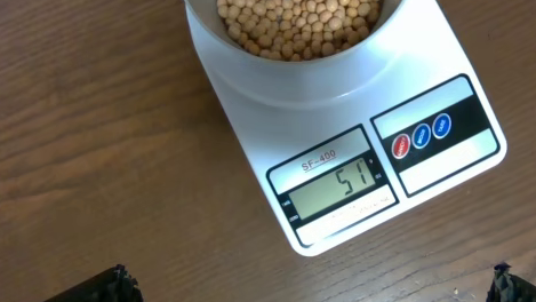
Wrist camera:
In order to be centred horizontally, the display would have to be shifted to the left.
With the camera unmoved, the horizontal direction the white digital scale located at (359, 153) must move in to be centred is left.
